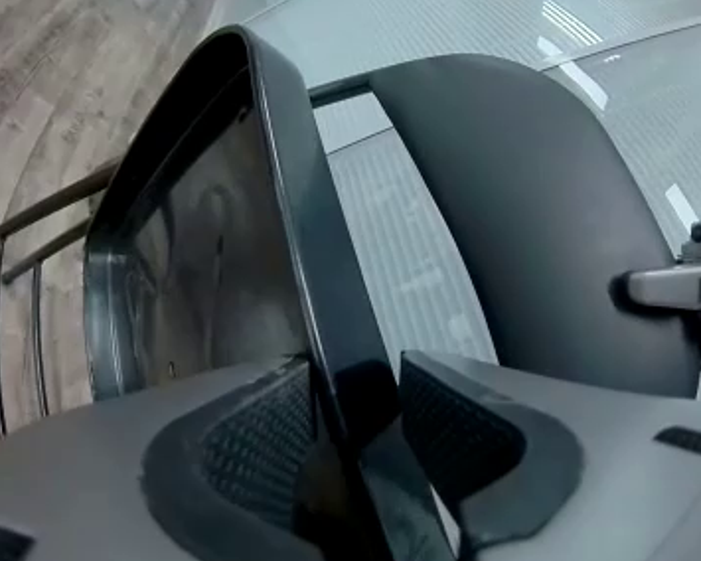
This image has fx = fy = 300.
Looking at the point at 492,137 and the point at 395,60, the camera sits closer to the point at 492,137.
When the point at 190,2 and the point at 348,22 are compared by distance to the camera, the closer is the point at 348,22.
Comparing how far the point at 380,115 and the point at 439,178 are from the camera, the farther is the point at 380,115.
